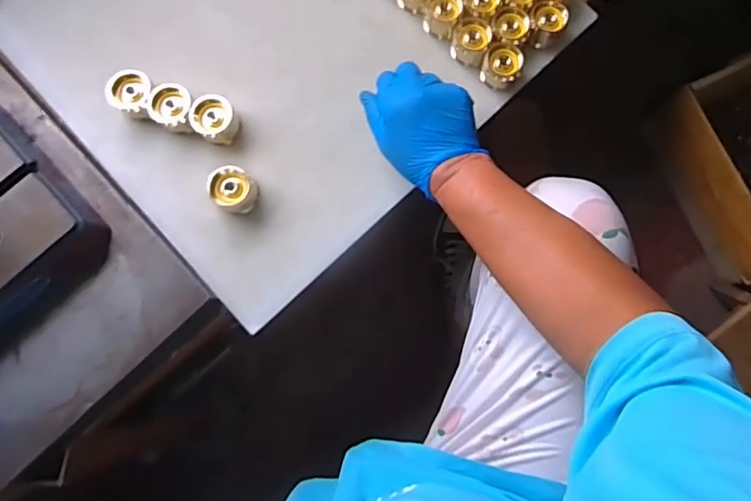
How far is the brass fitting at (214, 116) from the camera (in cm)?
56.0
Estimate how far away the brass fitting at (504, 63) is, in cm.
58.9
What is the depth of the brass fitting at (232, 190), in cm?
54.7
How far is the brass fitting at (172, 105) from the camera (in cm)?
56.2
